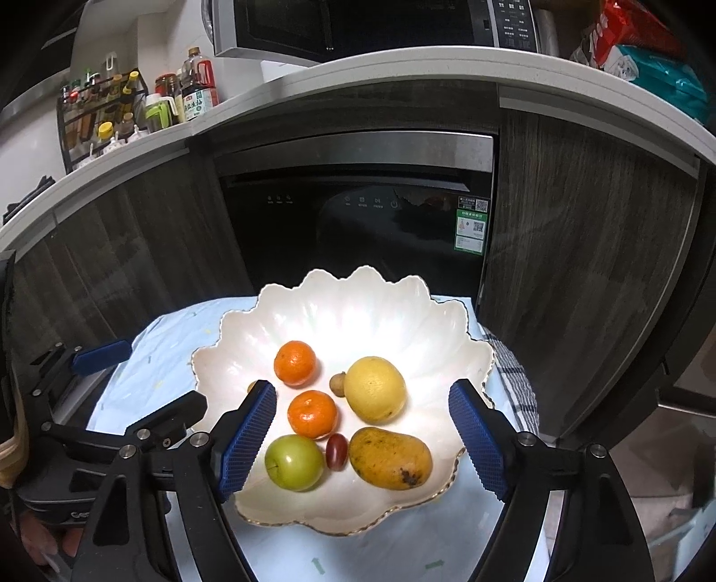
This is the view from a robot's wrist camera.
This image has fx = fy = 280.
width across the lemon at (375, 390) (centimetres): 5
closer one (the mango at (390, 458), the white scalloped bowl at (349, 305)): mango
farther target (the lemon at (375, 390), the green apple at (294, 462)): lemon
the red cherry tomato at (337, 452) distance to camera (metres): 0.20
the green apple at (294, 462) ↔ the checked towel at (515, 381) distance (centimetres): 23
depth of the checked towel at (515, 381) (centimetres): 26
